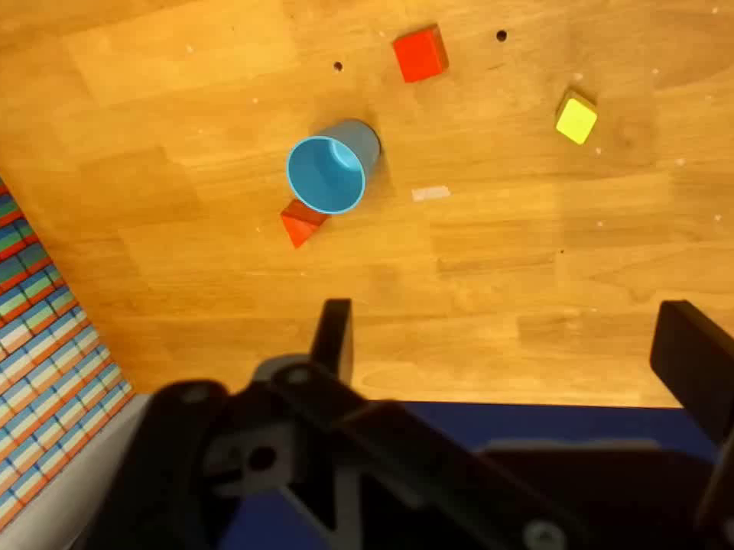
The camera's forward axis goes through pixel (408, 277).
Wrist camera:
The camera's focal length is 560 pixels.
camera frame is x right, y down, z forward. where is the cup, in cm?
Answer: -7.9, -12.3, 58.4
